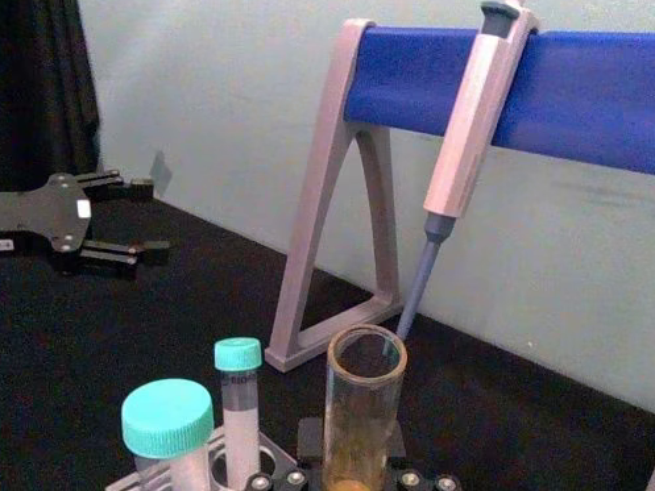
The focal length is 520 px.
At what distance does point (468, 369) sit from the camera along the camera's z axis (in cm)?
44.6

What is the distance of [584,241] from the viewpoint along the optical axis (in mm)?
413

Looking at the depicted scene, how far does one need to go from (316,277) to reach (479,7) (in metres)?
0.322

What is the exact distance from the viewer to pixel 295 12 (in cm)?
56.3

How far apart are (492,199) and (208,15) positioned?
0.435 m

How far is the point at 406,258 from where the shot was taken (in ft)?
1.757

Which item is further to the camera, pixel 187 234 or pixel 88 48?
pixel 88 48

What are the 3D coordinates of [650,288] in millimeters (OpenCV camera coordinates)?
(244, 33, 389)

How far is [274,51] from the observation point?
0.599m

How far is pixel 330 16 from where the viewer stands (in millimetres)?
533

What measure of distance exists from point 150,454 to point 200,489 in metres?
0.032

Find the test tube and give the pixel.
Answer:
(363, 415)

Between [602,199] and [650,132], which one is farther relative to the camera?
[602,199]

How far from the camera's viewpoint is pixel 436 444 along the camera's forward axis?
1.170ft

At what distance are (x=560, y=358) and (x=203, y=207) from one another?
0.537m

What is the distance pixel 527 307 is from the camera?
459 mm

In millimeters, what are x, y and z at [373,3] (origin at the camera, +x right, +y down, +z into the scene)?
(43, -226, 494)

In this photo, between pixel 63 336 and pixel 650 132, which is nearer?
pixel 650 132
